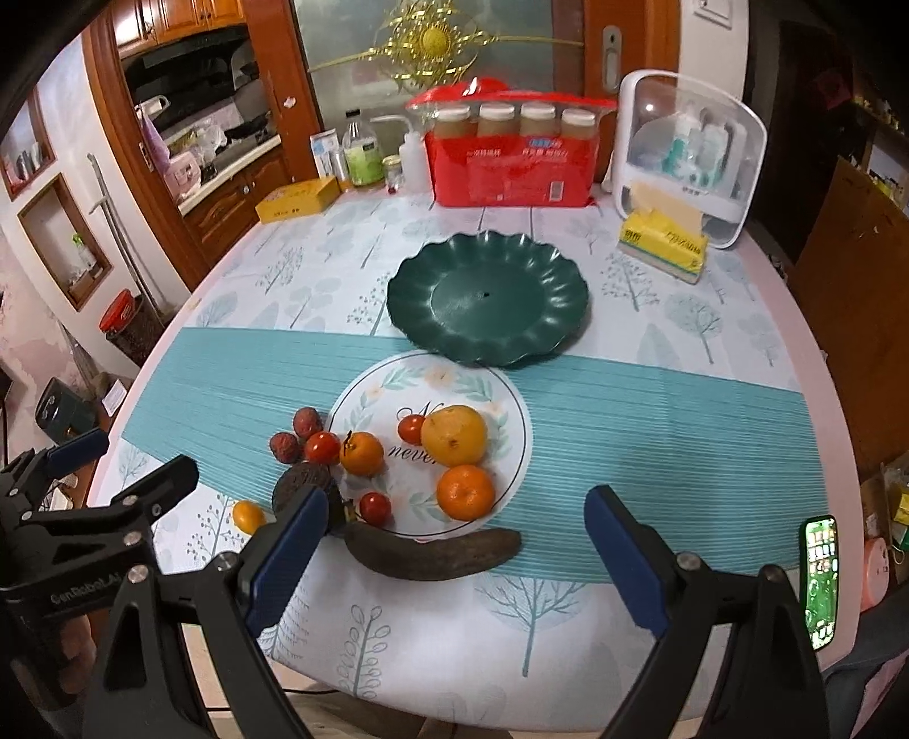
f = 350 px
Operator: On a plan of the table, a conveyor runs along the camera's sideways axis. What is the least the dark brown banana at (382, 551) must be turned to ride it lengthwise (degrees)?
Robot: 3°
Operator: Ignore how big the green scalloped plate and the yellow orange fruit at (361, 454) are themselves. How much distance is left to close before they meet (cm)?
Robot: 11.1 centimetres
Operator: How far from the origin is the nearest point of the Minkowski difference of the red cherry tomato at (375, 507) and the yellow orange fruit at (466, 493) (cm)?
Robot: 4.1 centimetres
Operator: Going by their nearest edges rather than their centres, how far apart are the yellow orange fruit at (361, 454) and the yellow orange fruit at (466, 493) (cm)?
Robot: 5.7 centimetres
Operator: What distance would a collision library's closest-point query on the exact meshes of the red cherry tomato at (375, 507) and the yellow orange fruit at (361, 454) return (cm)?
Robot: 1.8 centimetres
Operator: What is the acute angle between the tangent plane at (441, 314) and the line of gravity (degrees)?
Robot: 89°
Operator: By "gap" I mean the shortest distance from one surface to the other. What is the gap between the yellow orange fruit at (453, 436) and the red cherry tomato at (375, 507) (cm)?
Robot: 4.9 centimetres
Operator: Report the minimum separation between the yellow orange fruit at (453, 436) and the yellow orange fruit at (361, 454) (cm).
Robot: 3.8 centimetres
